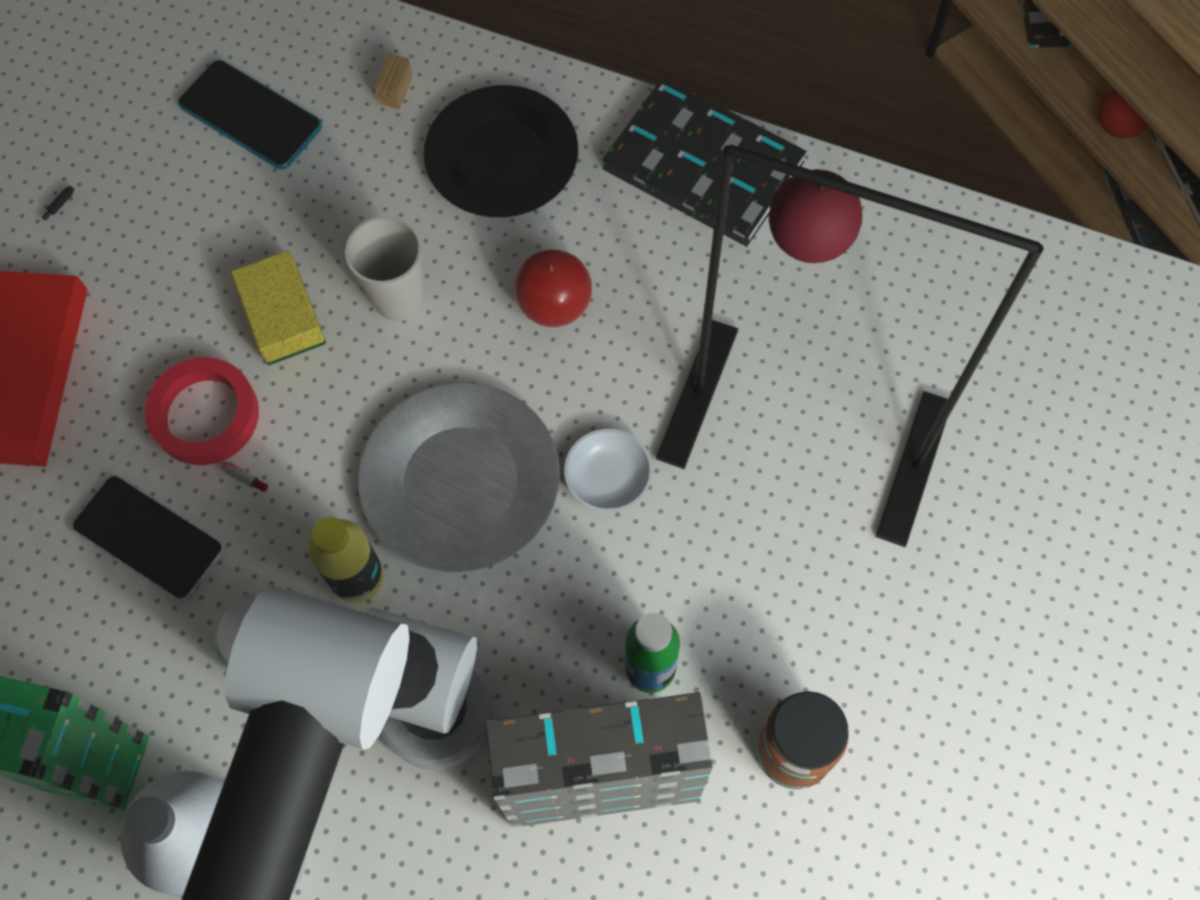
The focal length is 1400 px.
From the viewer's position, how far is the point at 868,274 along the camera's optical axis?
1.449m

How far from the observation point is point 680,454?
1368 mm

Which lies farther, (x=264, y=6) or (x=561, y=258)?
(x=264, y=6)

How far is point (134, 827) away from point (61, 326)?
63.0 cm

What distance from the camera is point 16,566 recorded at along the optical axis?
1.349m

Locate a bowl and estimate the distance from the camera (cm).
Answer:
[608,470], 137.1 cm

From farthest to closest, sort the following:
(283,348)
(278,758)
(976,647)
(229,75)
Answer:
1. (229,75)
2. (283,348)
3. (976,647)
4. (278,758)

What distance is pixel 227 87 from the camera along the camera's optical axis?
1534 millimetres

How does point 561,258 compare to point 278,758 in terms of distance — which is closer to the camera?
point 278,758

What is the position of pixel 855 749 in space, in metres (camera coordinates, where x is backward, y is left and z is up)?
(-1.275, -0.232, -0.272)

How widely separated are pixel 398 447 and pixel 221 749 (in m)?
0.327

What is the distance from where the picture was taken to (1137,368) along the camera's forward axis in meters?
1.407

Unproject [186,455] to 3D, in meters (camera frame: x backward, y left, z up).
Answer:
(-1.362, 0.401, -0.005)

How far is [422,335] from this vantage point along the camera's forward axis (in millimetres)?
1431

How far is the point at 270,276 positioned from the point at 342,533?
338 mm

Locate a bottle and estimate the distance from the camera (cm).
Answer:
[651, 653], 118.3 cm

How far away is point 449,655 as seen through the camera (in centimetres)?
108.4

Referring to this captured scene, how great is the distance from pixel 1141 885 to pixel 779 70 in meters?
1.514

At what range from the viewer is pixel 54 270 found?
1.465 metres
